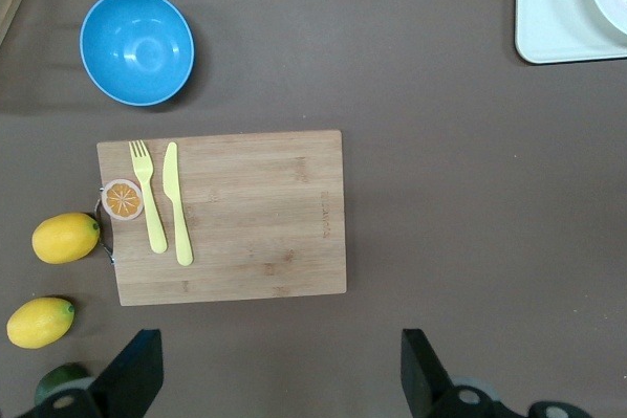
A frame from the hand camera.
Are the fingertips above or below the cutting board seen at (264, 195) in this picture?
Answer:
Below
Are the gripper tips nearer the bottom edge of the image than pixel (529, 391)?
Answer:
No
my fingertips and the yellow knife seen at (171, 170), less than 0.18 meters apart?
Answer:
No
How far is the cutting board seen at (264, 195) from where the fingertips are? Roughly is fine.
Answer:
41 centimeters
